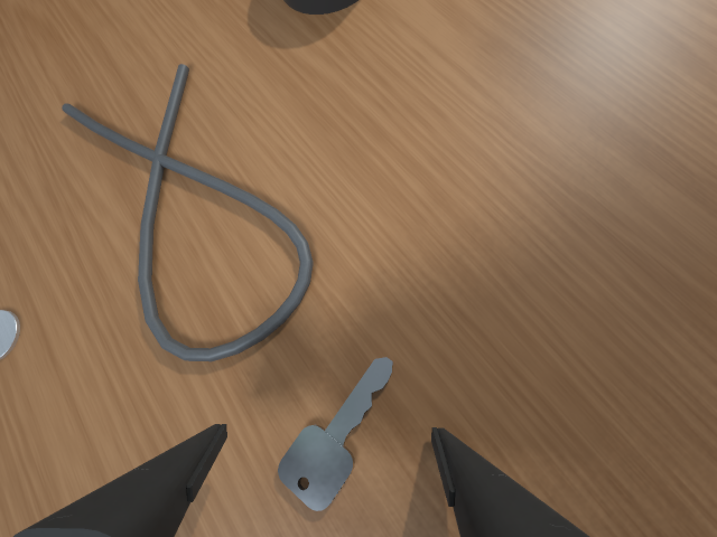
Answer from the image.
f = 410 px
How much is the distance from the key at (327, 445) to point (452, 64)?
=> distance from the key at (327, 445) to point (452, 64) is roughly 163 mm
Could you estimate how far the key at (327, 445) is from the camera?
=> The key at (327, 445) sits 138 mm from the camera.
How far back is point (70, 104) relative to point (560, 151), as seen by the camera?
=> The depth offset of point (70, 104) relative to point (560, 151) is 54 mm.
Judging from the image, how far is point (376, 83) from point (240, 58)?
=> Between point (376, 83) and point (240, 58), the distance is 73 mm.
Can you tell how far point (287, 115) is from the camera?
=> Point (287, 115) has a depth from the camera of 187 mm.
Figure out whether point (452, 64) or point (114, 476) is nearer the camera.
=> In this photo, of point (114, 476) and point (452, 64), the one closer to the camera is point (114, 476).
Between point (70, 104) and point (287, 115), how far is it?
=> The direct distance between point (287, 115) and point (70, 104) works out to 120 mm.
